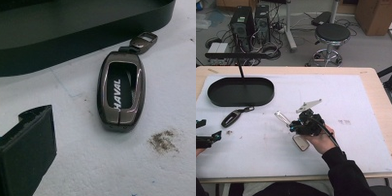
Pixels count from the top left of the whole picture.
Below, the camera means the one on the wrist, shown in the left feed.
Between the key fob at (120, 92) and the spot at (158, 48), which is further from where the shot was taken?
The spot at (158, 48) is the farther one.
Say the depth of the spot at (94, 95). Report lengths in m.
That's 0.195 meters.
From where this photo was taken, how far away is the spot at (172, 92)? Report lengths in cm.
Estimated at 19.4 centimeters.
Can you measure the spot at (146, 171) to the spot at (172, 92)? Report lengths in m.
Around 0.084 meters, point to point.
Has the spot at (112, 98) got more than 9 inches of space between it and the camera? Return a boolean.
False
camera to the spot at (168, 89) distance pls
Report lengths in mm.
197 millimeters from the camera.
